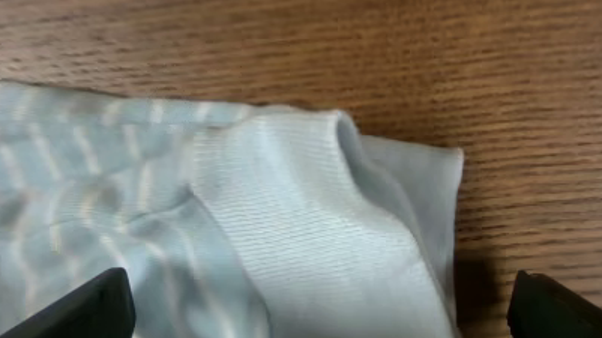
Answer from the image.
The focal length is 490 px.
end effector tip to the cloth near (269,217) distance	2.0cm
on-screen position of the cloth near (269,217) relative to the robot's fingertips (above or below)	above
